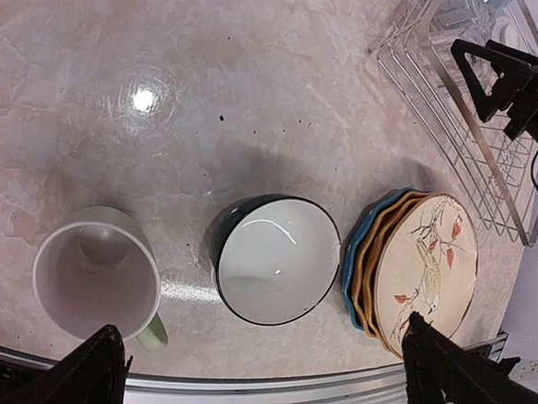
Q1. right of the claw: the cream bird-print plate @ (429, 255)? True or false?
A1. True

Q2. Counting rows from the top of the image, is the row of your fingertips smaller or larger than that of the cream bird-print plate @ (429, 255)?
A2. Larger

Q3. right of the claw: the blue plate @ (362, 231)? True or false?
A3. True

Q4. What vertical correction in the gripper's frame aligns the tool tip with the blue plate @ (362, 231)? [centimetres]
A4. 11.1 cm down

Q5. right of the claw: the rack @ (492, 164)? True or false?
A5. True

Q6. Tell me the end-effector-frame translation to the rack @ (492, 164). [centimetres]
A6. 27.0 cm to the right, 3.3 cm down and 22.6 cm forward

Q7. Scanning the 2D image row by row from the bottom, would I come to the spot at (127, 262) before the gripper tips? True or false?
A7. False

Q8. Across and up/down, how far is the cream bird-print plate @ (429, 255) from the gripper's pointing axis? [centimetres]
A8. 20.5 cm to the right and 14.7 cm down

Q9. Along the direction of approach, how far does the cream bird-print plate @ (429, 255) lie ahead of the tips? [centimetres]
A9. Approx. 21.2 cm

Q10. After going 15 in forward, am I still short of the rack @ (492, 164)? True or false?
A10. False

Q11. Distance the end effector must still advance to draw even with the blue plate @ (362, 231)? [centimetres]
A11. Approx. 22.0 cm

